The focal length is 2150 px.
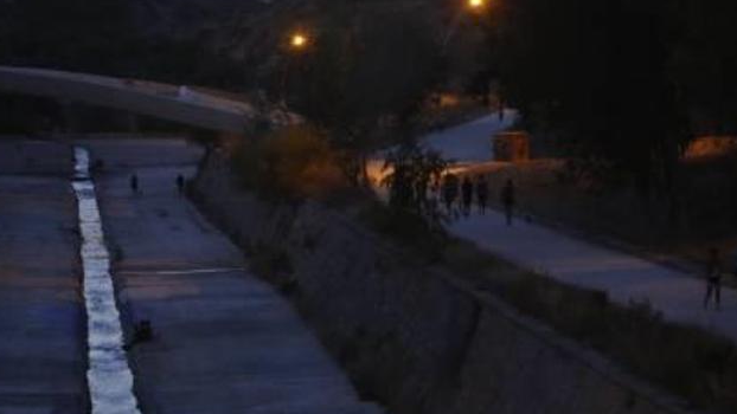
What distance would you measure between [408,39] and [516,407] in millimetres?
30759

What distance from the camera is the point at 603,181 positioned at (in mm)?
34362

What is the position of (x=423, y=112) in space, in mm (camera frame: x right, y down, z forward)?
(1364, -2333, 53320)

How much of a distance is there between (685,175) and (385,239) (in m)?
5.33

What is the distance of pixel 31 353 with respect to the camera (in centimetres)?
3485

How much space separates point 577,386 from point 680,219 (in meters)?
14.1

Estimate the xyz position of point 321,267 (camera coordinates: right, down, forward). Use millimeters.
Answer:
(-869, 1133, 40015)

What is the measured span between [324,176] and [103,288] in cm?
588

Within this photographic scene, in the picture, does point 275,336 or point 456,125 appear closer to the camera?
point 275,336

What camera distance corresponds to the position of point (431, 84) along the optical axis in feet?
166

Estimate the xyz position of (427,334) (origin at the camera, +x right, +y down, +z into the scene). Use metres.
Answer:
(0.76, 1.66, 28.06)

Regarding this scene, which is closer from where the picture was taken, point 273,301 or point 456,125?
point 273,301

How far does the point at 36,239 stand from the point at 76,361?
24.7 metres

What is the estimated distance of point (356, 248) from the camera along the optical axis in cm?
3726

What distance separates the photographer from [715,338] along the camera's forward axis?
20.0 metres

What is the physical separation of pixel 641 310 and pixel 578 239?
13270mm

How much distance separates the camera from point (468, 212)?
41.8 m

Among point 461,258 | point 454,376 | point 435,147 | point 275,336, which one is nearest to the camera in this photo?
point 454,376

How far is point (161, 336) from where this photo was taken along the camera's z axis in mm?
36220

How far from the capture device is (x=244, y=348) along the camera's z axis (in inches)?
1370

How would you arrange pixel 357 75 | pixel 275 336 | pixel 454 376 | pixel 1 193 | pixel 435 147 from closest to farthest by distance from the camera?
1. pixel 454 376
2. pixel 275 336
3. pixel 357 75
4. pixel 435 147
5. pixel 1 193

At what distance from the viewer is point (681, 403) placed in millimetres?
17650

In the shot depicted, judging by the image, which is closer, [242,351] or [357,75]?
[242,351]
